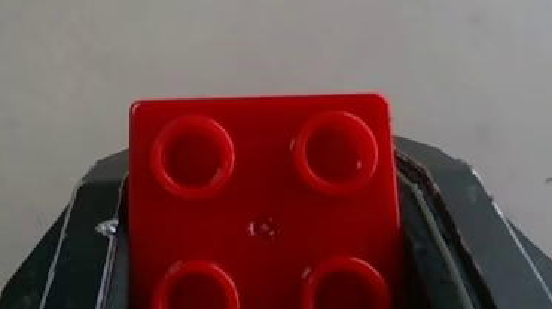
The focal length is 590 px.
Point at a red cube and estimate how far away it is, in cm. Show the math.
Location: (267, 265)
Endpoints: (130, 238), (399, 229)
Apparent span = sqrt((399 - 130)^2 + (238 - 229)^2) = 269 px
Physical span: about 3.1 cm
Distance from the camera = focal length * physical span / apparent span = 590 * 3.1 / 269 = 6.8 cm
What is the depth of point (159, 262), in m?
0.068
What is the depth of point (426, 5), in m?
0.157
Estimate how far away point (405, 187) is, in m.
0.074
